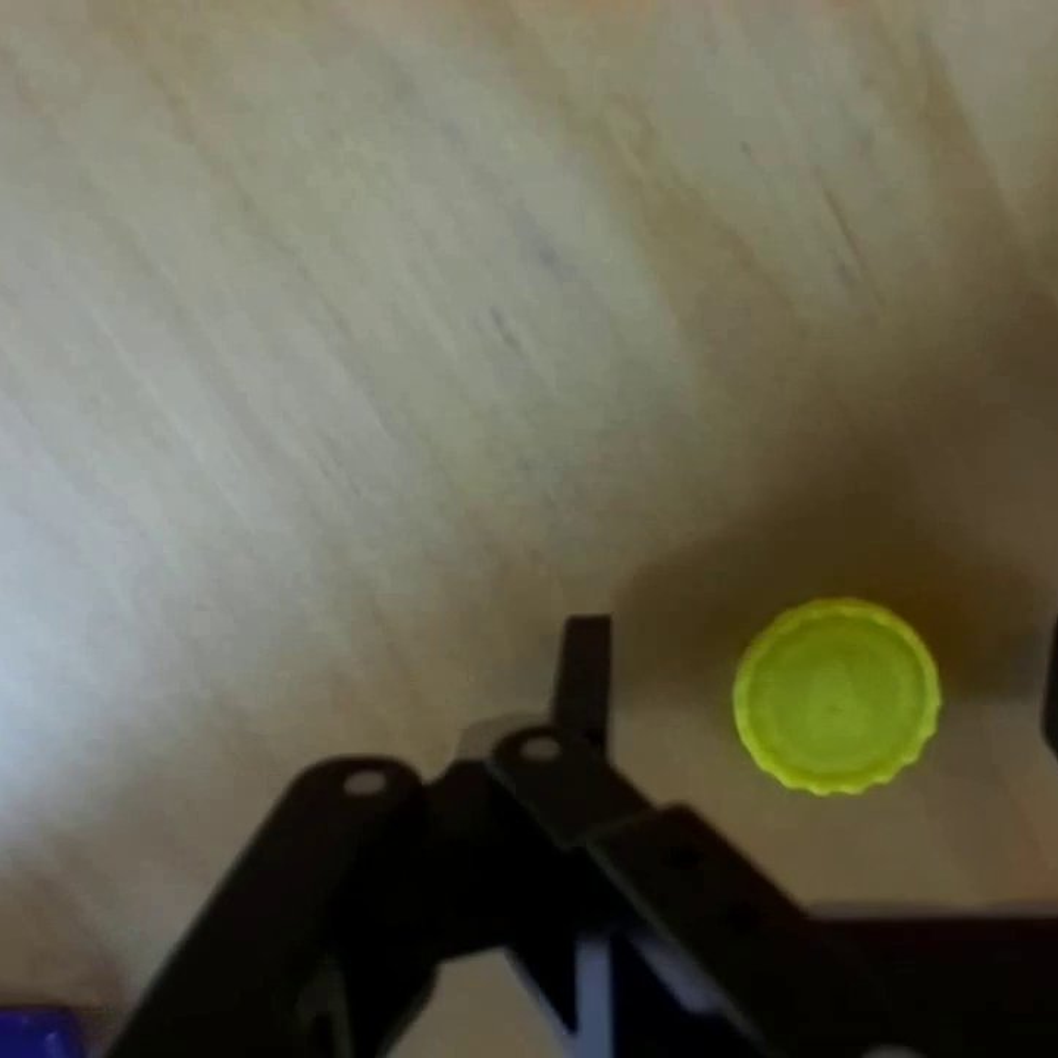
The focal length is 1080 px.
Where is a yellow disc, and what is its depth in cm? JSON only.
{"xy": [839, 678], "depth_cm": 16.3}
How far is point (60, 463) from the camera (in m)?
0.162
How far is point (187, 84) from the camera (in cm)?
14.6
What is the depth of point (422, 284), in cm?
15.4
